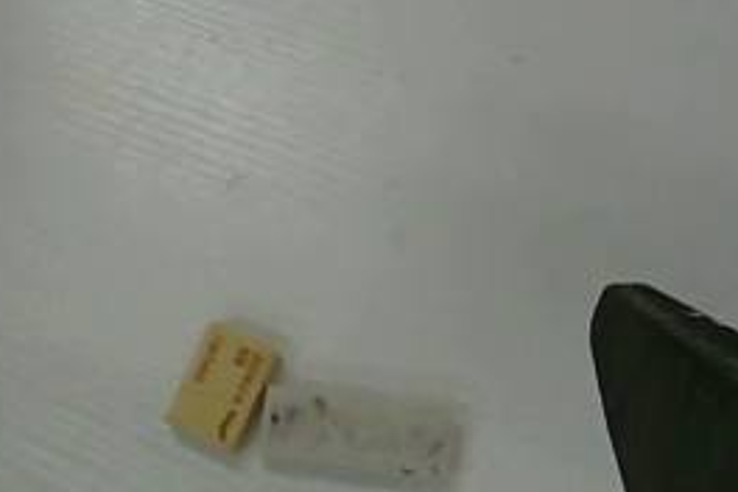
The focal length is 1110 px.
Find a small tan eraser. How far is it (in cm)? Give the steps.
Position in the image: (225, 387)
Edge pixels: (198, 445), (252, 332)
Apparent span = sqrt((252 - 198)^2 + (445 - 332)^2) = 125 px
Physical span: about 3.5 cm
Distance from the camera = focal length * physical span / apparent span = 1110 * 3.5 / 125 = 31.1 cm
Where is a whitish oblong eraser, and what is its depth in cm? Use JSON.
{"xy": [362, 437], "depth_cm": 31.1}
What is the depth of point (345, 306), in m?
0.328
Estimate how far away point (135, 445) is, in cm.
32.2
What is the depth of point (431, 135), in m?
0.342
